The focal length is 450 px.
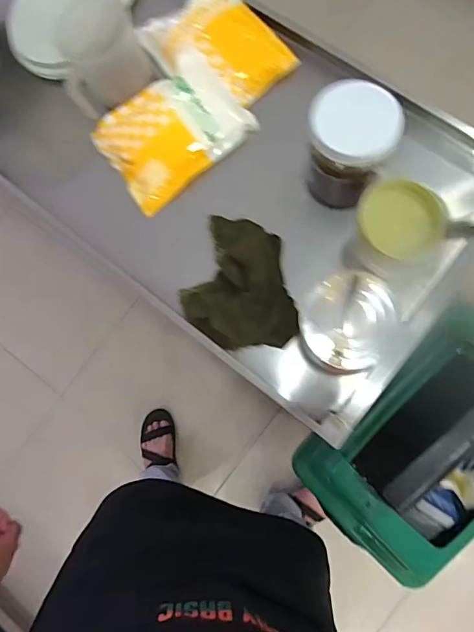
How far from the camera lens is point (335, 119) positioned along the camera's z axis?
45.7cm

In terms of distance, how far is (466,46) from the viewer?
1.52 metres

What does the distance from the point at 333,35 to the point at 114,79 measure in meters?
1.45

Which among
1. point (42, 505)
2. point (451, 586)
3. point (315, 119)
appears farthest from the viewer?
point (42, 505)

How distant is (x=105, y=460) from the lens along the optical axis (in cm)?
153.0

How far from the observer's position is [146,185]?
0.60 m

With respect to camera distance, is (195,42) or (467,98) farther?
(467,98)

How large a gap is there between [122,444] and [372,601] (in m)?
0.92

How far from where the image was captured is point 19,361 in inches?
62.49

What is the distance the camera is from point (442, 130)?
0.59 m

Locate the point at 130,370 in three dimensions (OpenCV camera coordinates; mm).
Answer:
(-366, 186, 1557)

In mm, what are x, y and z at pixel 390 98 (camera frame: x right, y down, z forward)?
(153, -217, 452)

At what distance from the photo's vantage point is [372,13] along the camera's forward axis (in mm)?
1627

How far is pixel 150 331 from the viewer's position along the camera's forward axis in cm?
153.4

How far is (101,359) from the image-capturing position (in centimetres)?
157.4

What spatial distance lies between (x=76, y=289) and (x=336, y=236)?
46.44 inches

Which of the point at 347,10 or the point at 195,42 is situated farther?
the point at 347,10

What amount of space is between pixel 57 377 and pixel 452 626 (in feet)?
4.69

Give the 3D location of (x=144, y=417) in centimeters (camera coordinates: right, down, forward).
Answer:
(-31.0, 34.1, 152.4)

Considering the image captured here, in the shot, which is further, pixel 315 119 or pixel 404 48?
pixel 404 48

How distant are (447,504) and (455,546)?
72mm

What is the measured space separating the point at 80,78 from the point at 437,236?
0.46m

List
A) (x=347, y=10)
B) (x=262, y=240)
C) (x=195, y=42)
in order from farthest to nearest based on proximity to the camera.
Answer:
(x=347, y=10), (x=195, y=42), (x=262, y=240)
